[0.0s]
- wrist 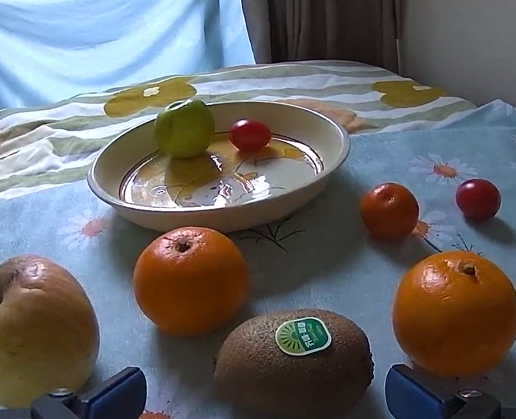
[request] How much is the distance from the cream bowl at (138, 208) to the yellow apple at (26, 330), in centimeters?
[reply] approx. 11.6 centimetres
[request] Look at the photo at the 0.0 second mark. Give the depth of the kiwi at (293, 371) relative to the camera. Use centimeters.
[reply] approx. 14.7 centimetres
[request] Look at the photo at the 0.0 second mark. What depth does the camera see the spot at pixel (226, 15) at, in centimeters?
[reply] approx. 153.4 centimetres
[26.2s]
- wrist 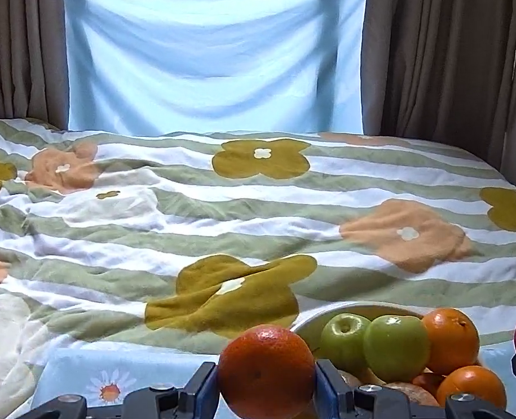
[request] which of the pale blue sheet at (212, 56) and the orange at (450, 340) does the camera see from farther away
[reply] the pale blue sheet
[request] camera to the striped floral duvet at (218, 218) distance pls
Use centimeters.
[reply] approx. 93.3 centimetres
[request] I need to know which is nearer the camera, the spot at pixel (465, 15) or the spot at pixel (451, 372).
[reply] the spot at pixel (451, 372)
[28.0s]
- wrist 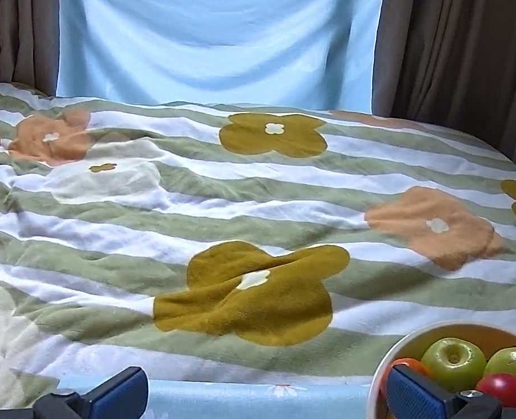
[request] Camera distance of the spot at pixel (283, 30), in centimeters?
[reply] approx. 137.2 centimetres
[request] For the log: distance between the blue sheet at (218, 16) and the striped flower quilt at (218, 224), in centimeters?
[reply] approx. 90.1 centimetres
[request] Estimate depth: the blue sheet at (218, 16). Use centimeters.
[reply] approx. 133.1 centimetres
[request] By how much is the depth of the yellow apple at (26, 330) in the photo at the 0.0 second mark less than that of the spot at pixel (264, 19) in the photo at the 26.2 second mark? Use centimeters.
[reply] 128.1 centimetres
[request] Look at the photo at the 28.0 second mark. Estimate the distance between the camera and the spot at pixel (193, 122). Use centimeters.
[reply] approx. 105.8 centimetres
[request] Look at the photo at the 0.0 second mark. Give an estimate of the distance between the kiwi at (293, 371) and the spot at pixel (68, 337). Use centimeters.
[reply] approx. 9.4 centimetres
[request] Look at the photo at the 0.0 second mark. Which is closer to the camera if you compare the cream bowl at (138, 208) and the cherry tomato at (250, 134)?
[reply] the cream bowl
